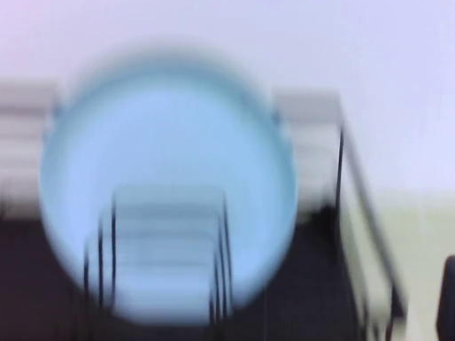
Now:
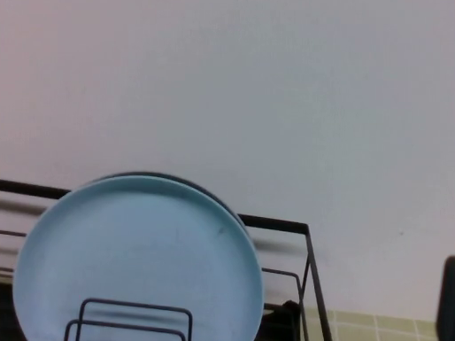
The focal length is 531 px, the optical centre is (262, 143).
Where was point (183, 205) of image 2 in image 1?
[201, 89]
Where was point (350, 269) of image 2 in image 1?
[388, 152]
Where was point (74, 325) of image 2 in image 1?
[109, 226]
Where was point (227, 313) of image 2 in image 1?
[263, 199]
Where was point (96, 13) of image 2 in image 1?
out of view
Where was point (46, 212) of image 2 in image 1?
[57, 110]
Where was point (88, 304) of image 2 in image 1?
[119, 203]
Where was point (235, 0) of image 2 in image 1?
out of view
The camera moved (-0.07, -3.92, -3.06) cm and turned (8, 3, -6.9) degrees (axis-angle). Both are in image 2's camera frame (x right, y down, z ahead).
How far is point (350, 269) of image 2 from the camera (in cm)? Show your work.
In image 1: (388, 152)
Lens distortion: small
Without the rotation = (388, 152) rotated by (-8, -3, 6.9) degrees = (354, 240)
Shift in y = 240 - 269 = -29 px
Pixels from centre = 240 - 143 = 97 px
Depth = (focal length × move down - pixels from centre × move ahead) / shift = (531 × (-3.92) - 97 × (-3.06)) / (-29) = (-2081.52 - (-296.82)) / (-29) = -1784.7 / (-29) = 61.5 cm
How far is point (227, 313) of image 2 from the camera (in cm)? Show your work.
In image 1: (263, 199)
Lens distortion: small
Without the rotation = (263, 199) rotated by (-8, -3, 6.9) degrees = (223, 274)
Shift in y = 274 - 313 = -39 px
Pixels from centre = 274 - 143 = 131 px
Depth = (focal length × move down - pixels from centre × move ahead) / shift = (531 × (-3.92) - 131 × (-3.06)) / (-39) = (-2081.52 - (-400.86)) / (-39) = -1680.66 / (-39) = 43.1 cm
